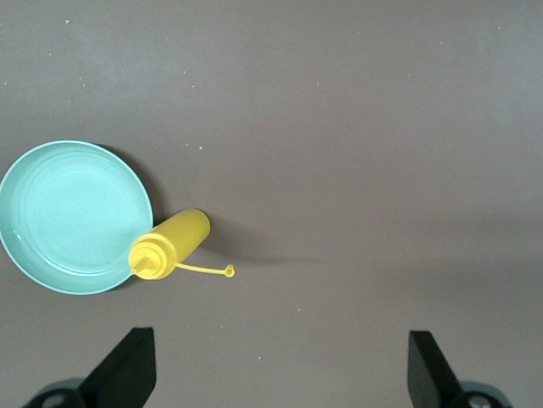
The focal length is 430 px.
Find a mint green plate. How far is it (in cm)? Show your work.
Location: (74, 209)
Endpoints: (40, 284), (101, 147)
Span in the image = √((101 − 40)² + (284 − 147)²) = 150 px
Physical span ≈ 19.7 cm
Depth = focal length × physical span ÷ span in the image = 430 × 19.7 ÷ 150 = 56.5 cm
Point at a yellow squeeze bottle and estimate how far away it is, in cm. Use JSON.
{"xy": [159, 250], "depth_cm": 41.1}
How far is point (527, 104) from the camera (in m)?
0.537
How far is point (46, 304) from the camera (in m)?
0.580
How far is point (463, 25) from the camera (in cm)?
52.5
